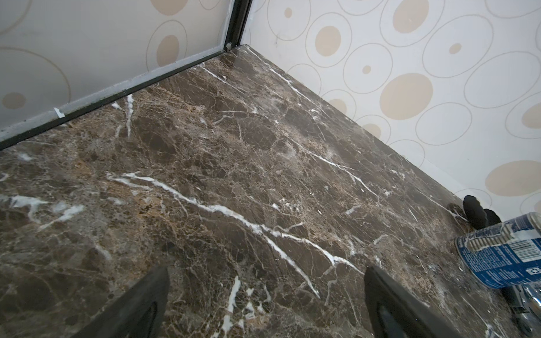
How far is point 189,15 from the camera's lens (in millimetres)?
355

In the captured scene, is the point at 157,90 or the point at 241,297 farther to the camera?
the point at 157,90

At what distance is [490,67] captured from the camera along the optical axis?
0.401m

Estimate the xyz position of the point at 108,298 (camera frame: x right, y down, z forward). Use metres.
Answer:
(-0.116, 0.086, 0.137)

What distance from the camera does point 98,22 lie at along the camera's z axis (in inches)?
9.02

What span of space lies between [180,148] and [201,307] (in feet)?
0.515

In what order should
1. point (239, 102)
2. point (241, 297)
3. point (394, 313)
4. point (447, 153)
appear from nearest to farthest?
point (394, 313) → point (241, 297) → point (239, 102) → point (447, 153)

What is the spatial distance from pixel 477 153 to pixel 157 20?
738 millimetres

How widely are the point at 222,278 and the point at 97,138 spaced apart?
18.2 cm

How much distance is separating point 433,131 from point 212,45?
58.6 centimetres

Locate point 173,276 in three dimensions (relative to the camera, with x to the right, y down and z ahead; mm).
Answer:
(-81, 83, 161)

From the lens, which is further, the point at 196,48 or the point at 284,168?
the point at 196,48

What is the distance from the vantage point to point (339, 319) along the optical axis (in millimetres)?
203

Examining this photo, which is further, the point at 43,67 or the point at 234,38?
the point at 234,38

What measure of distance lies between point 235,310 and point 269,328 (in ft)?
0.109

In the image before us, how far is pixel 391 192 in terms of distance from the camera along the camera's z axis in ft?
1.279

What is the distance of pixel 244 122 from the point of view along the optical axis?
1.023ft

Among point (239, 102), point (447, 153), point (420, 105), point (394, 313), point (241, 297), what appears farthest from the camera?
point (447, 153)

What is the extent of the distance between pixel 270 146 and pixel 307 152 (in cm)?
7.3

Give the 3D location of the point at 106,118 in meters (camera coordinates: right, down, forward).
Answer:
(-0.183, -0.053, 0.212)

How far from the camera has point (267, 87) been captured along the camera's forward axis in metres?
0.409

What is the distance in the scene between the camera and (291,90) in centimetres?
45.1

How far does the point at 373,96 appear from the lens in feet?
1.637
